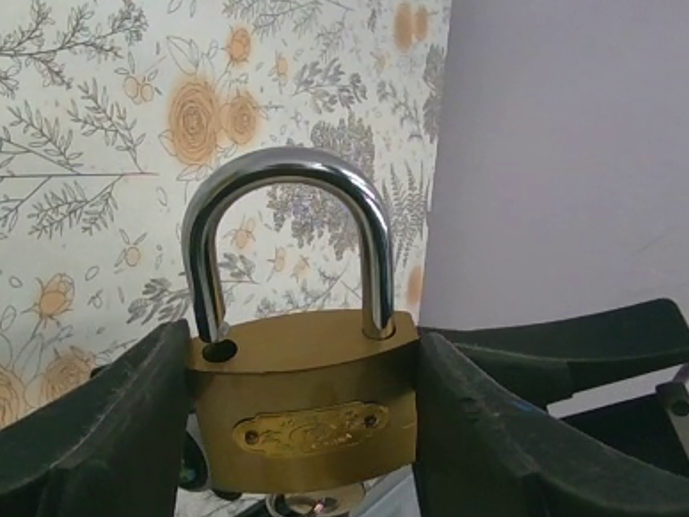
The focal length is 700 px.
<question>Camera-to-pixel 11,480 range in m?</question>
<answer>0.070 meters</answer>
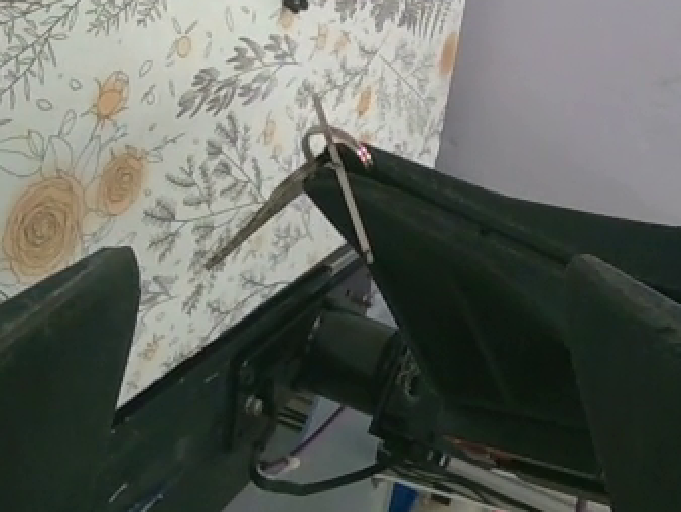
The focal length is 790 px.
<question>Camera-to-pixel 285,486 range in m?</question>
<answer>0.613 meters</answer>
